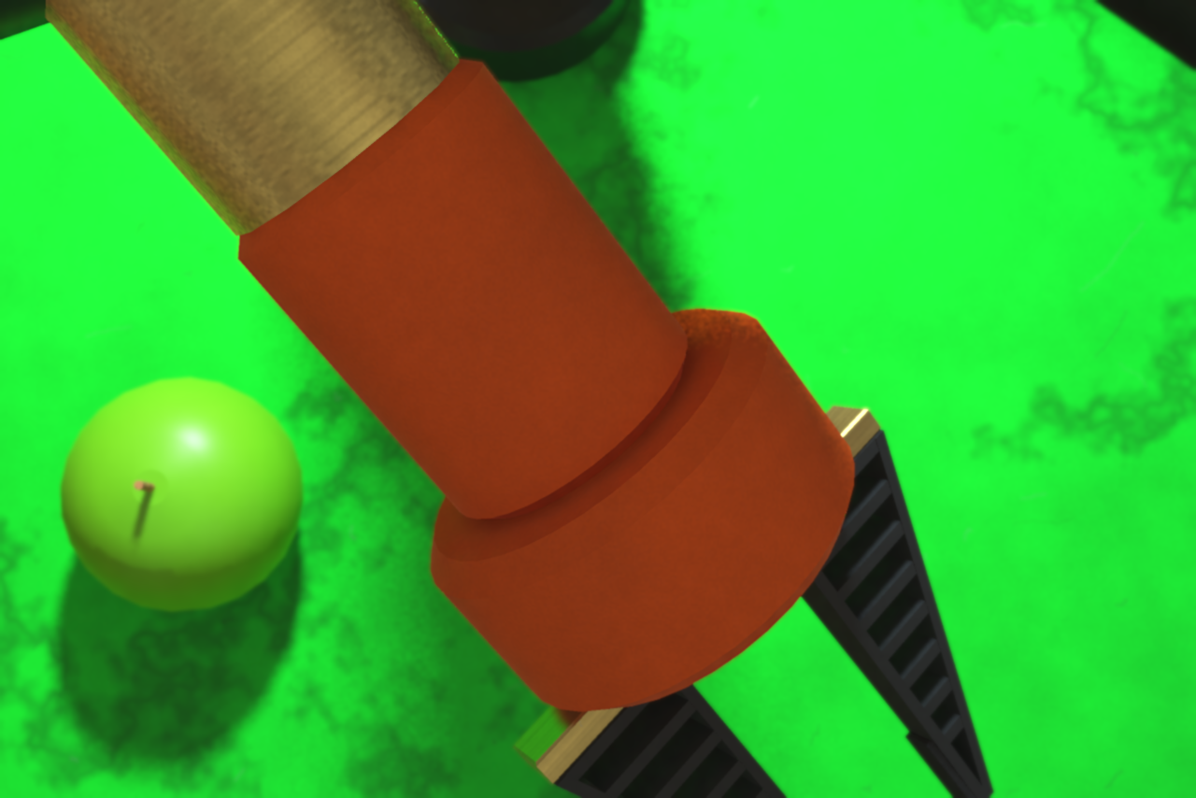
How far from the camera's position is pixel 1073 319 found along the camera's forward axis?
44.9cm

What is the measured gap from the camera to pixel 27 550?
43.8cm

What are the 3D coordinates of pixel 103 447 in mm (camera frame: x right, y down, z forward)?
(-139, 14, 382)

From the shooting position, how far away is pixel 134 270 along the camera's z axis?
45.0 cm

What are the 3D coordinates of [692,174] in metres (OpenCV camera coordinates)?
(0.032, -0.075, 0.455)

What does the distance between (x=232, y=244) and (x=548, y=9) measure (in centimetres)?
13.0

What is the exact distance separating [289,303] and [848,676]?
0.27m

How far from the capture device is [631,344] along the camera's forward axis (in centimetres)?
23.2

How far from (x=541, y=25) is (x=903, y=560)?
8.63 inches

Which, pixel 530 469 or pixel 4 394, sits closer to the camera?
pixel 530 469

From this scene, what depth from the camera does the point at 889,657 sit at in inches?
11.26

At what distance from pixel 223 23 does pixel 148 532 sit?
0.687 ft

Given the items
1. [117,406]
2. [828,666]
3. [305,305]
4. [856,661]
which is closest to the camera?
[305,305]

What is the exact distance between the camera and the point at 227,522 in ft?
1.25

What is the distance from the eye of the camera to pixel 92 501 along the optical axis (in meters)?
0.38

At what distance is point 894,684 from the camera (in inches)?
11.30

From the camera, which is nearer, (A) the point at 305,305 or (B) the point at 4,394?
(A) the point at 305,305

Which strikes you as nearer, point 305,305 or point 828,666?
point 305,305

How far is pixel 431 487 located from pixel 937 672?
0.20 meters

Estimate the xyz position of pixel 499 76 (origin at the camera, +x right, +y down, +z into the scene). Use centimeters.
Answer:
(-3.3, -10.7, 44.9)

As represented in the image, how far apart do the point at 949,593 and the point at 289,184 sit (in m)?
0.29

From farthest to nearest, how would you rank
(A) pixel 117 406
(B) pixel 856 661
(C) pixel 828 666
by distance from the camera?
(C) pixel 828 666
(A) pixel 117 406
(B) pixel 856 661

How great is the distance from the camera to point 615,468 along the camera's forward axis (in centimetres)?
23.1
